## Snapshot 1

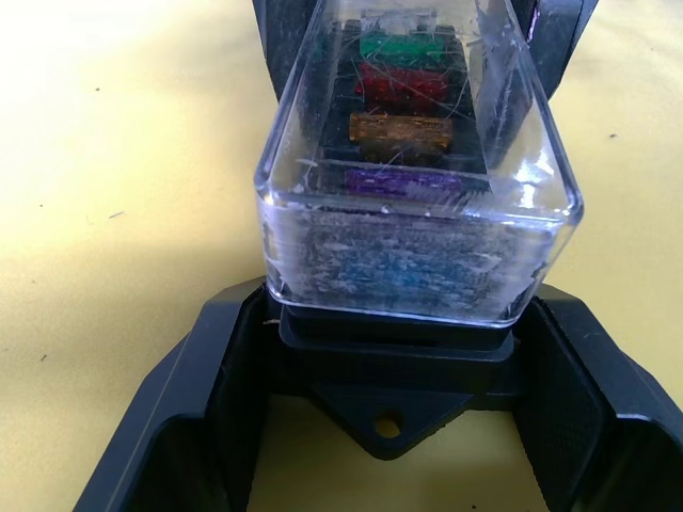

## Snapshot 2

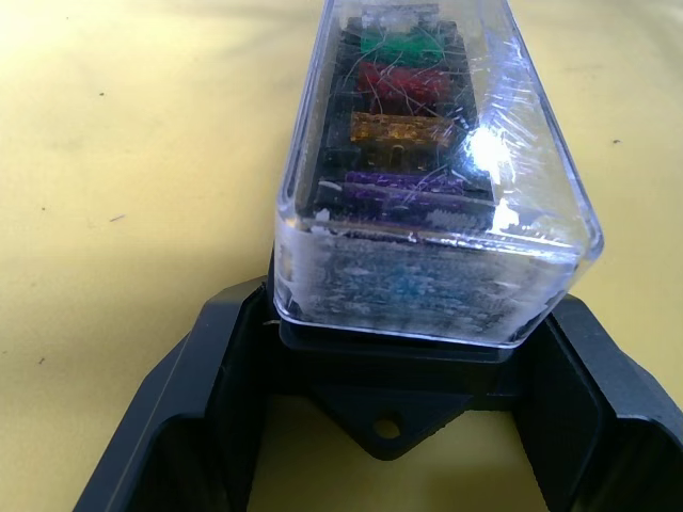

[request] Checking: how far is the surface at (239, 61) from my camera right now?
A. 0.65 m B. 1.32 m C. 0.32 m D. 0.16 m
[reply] D. 0.16 m
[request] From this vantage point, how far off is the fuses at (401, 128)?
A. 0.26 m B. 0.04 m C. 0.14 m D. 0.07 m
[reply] D. 0.07 m
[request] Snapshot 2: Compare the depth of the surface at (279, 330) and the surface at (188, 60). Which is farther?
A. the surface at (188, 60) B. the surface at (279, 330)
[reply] A. the surface at (188, 60)
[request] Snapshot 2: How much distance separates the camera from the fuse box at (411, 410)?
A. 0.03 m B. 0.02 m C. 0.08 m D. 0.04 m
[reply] C. 0.08 m
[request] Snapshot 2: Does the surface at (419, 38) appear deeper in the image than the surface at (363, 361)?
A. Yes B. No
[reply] A. Yes
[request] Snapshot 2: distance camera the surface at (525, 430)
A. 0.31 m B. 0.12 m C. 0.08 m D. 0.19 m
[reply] C. 0.08 m
